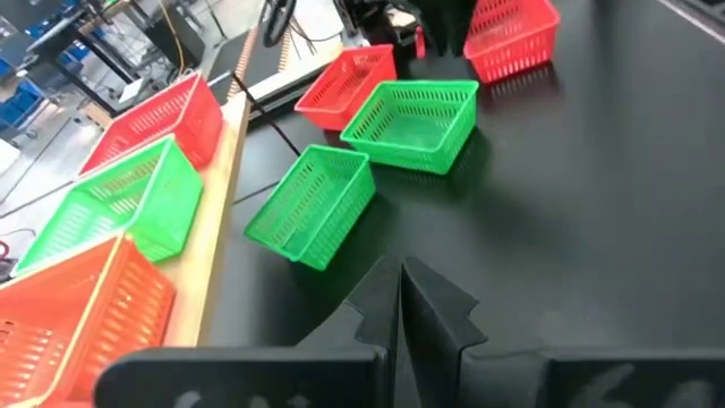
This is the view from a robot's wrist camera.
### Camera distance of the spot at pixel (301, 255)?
440 mm

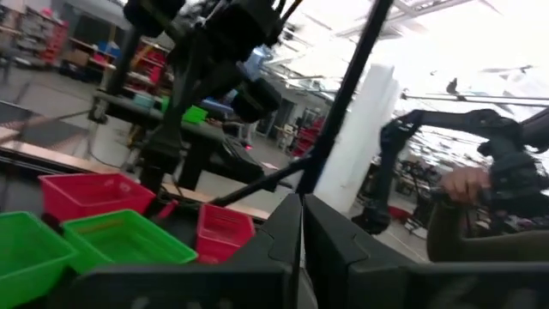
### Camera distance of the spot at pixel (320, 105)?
4047 mm

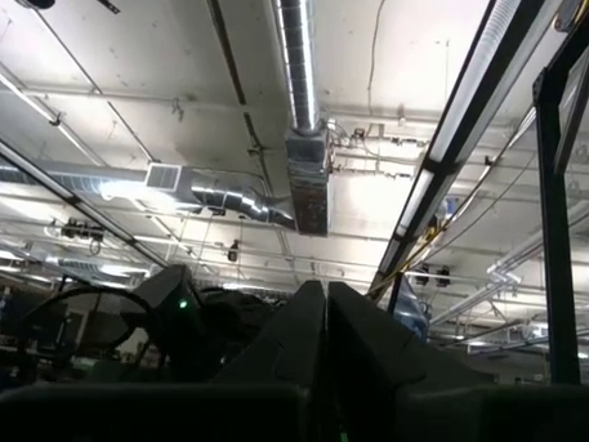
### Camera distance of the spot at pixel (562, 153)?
712 mm

